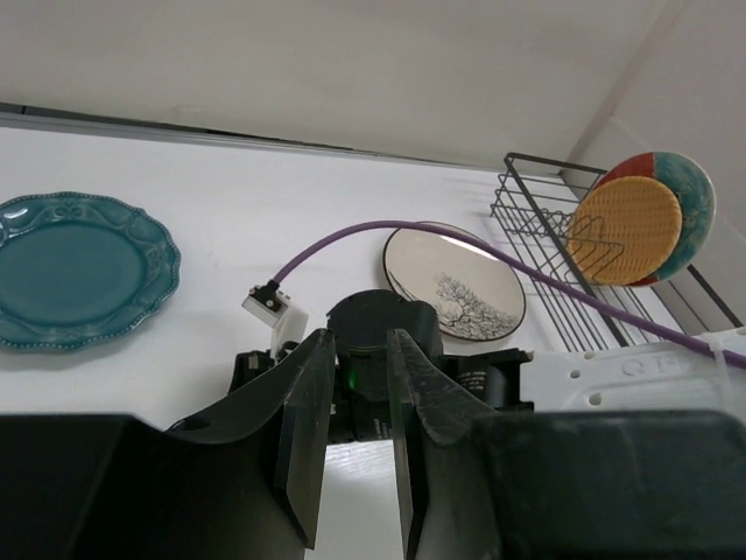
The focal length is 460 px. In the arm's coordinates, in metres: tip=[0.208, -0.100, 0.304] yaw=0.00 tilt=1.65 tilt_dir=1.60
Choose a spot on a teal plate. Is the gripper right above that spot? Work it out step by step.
Teal plate: at (89, 265)
Going straight down, the gripper lands at: (250, 556)
Offset right in the picture ≈ -0.212 m
Offset up in the picture ≈ 0.245 m
Picture right, in the arm's axes = (cos(yaw), sin(yaw)) = (cos(0.00), sin(0.00)) = (1.000, 0.000)
Picture up, in the arm's axes = (-sin(yaw), cos(yaw)) = (0.000, 1.000)
Move = offset right × picture right + offset up × picture up = -0.212 × (1.000, 0.000) + 0.245 × (0.000, 1.000) = (-0.212, 0.245) m
Goal = tip + move = (0.208, -0.100) + (-0.212, 0.245) = (-0.004, 0.145) m
Length of the move = √((-0.212)² + 0.245²) = 0.324 m
Lined up (within 0.02 m)? 0.324 ≥ 0.02, so no
